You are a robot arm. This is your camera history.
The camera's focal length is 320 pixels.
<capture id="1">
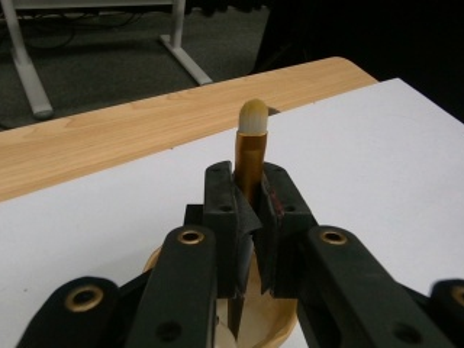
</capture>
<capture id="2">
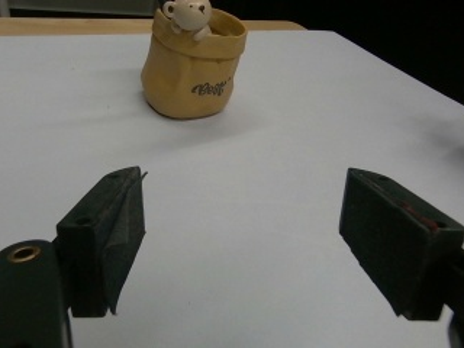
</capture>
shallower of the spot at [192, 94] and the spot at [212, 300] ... spot at [212, 300]
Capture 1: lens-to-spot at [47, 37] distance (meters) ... 1.520
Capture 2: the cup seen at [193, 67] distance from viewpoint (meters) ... 0.248
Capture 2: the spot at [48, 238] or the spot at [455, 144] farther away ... spot at [455, 144]
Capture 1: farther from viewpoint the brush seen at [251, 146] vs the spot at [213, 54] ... spot at [213, 54]
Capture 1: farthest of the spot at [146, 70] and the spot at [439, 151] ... spot at [146, 70]
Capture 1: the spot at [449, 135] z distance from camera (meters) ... 0.418
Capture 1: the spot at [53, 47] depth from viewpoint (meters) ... 1.478
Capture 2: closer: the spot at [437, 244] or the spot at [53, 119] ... spot at [437, 244]
